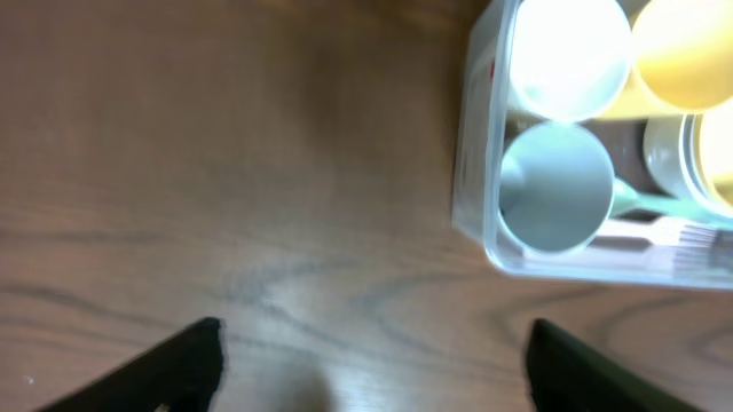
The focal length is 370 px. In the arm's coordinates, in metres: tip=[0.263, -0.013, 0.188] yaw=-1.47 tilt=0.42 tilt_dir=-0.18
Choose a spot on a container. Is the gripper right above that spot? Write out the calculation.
Container: at (643, 255)
Where the gripper would land: (337, 234)
Error right in the picture: about 0.264 m
Error up in the picture: about -0.020 m
Picture right, in the arm's axes = (cos(yaw), sin(yaw)) = (cos(-1.47), sin(-1.47)) = (0.101, -0.995)
Picture up, in the arm's axes = (-sin(yaw), cos(yaw)) = (0.995, 0.101)
Move = error right * picture right + error up * picture up = 0.264 * (0.101, -0.995) + (-0.020) * (0.995, 0.101) = (0.007, -0.265) m
New position = tip + move = (0.263, -0.013) + (0.007, -0.265) = (0.270, -0.278) m
Distance to move = sqrt(0.007^2 + (-0.265)^2) = 0.265 m
Lined up (within 0.02 m)? 0.265 >= 0.02, so no
